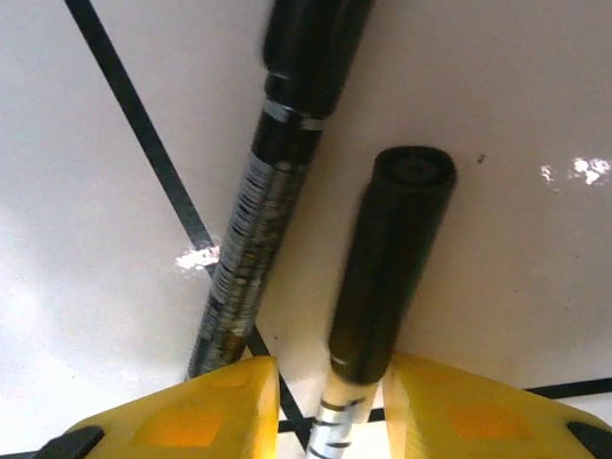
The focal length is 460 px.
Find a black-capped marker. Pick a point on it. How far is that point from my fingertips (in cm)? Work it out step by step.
Where the fingertips would meet: pixel (331, 379), depth ≈ 9.3 cm
Black-capped marker: pixel (386, 263), depth ≈ 6.8 cm
Forward = object depth - fingertip depth = 6.8 - 9.3 = -2.5 cm
Right of the fingertips ≈ 0.8 cm
Down from the fingertips ≈ -2.6 cm
Distance = sqrt(forward^2 + right^2 + down^2) = sqrt((-2.5)^2 + 0.8^2 + (-2.6)^2) = 3.7 cm
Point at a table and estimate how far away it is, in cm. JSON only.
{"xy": [555, 100], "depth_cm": 6.3}
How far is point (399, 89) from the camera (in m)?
0.066
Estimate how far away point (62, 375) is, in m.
0.106
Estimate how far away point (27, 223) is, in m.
0.086
